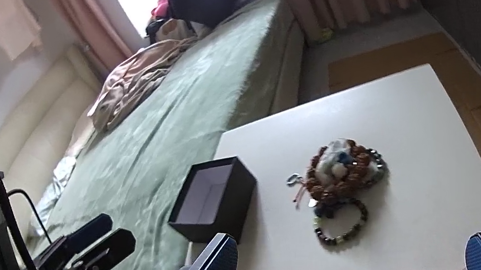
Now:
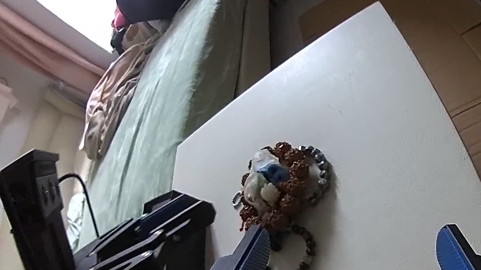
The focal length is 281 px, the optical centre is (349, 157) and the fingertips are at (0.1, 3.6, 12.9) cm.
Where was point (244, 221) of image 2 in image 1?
[308, 188]
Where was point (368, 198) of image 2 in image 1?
[414, 189]
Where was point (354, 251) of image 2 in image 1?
[400, 221]
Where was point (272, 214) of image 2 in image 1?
[339, 185]
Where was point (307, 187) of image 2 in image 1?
[367, 173]
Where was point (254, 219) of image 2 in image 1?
[319, 187]
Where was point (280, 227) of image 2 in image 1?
[342, 196]
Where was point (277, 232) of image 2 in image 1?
[336, 202]
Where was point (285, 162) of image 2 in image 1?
[353, 152]
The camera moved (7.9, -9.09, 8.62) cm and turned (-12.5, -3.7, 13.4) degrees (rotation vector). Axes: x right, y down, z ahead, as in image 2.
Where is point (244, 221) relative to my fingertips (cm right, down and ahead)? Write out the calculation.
Same point in image 1: (308, 188)
Lens distortion: small
Corrected for the turn = (308, 188) rotated by (12.5, 3.7, -13.4) degrees = (327, 133)
Shift in y = 133 − 221 = -88 px
Pixels from centre = 133 − 157 = -24 px
Depth = (focal length × move down − pixels from centre × move ahead) / shift = (281 × (-9.09) − (-24) × 8.62) / (-88) = (-2554.29 − (-206.88)) / (-88) = -2347.41 / (-88) = 26.7 cm
Right of the camera ≈ -10.7 cm
Down from the camera ≈ 6.5 cm
Offset = (right, down, depth) − fingertips = (-10.7, 6.5, 26.7) − (0.1, 3.6, 12.9) = (-10.8, 2.9, 13.8) cm
If I closed now, would that point be between the fingertips? no
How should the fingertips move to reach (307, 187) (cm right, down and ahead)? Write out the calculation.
Same point in image 1: (367, 173)
Lens distortion: small
Corrected for the turn = (367, 173) rotated by (12.5, 3.7, -13.4) degrees = (382, 105)
Shift in y = 105 − 187 = -82 px
Pixels from centre = 105 − 157 = -52 px
Depth = (focal length × move down − pixels from centre × move ahead) / shift = (281 × (-9.09) − (-52) × 8.62) / (-82) = (-2554.29 − (-448.24)) / (-82) = -2106.05 / (-82) = 25.7 cm
Right of the camera = (x − centre x) × depth / focal length = (307 − 349) × 25.7 / 281 = -3.8 cm
Down from the camera = (y − centre y) × depth / focal length = (187 − 157) × 25.7 / 281 = 2.7 cm
Offset = (right, down, depth) − fingertips = (-3.8, 2.7, 25.7) − (0.1, 3.6, 12.9) = (-3.9, -0.9, 12.8) cm
If I closed now, would that point be between the fingertips? no
